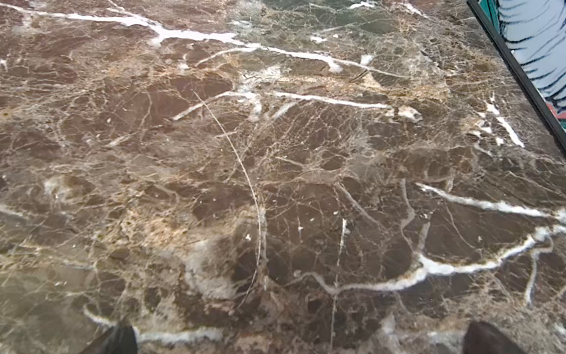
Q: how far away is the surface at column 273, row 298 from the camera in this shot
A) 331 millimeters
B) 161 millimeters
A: B
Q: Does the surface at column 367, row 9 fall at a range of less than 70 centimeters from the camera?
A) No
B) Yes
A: B
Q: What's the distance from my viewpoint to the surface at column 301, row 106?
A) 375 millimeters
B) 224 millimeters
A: B
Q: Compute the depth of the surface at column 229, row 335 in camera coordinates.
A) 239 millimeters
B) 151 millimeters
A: B
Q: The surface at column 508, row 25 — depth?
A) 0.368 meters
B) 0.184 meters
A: A
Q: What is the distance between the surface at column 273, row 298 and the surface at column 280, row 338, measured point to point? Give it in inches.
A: 0.6 inches
